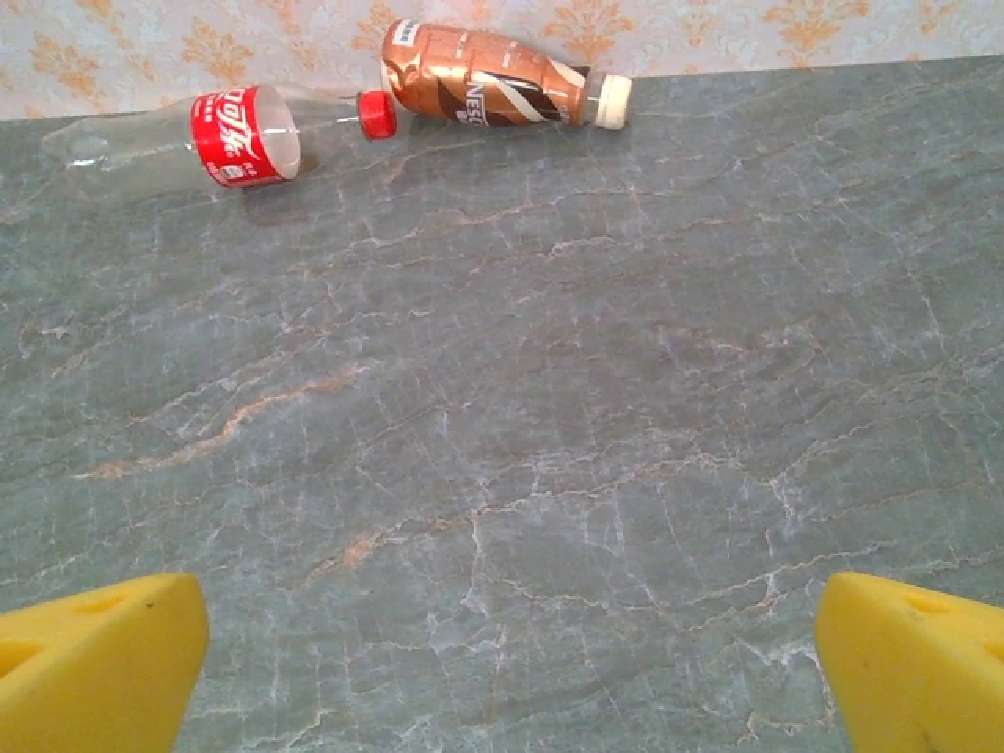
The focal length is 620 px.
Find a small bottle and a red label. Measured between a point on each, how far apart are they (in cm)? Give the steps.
Small bottle: at (444, 71), depth: about 39.3 cm
Red label: at (225, 118), depth: about 39.2 cm
Gap in the image plane: about 14.5 cm
Depth gap = 39.3 - 39.2 = 0.1 cm
Total distance = sqrt(gap in the image plane^2 + depth gap^2) = sqrt(14.5^2 + 0.1^2) = 14.5 cm
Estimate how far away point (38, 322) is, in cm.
41.9
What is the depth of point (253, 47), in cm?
46.1
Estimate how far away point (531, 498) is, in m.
0.307
